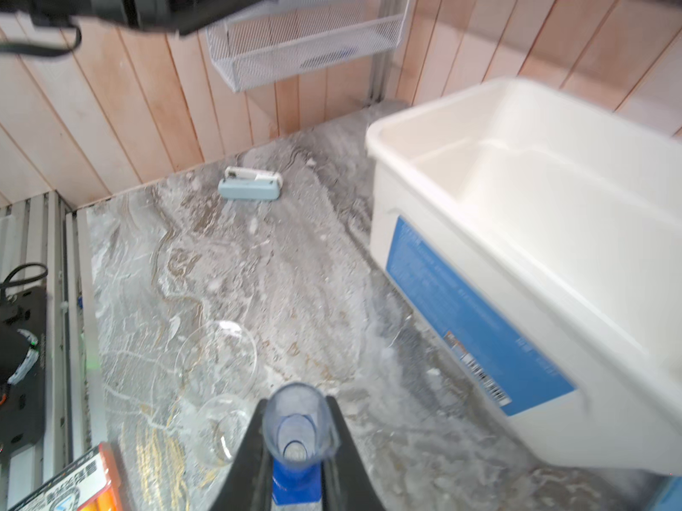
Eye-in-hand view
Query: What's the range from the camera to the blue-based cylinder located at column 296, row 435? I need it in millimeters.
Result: 78 mm
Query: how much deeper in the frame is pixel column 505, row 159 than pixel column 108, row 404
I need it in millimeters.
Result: 141 mm
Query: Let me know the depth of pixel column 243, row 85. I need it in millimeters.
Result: 419 mm
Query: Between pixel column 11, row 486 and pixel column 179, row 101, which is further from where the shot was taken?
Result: pixel column 179, row 101
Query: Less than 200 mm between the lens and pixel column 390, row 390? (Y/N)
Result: N
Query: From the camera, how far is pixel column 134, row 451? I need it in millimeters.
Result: 256 mm
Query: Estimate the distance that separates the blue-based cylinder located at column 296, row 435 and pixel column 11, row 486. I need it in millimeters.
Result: 369 mm
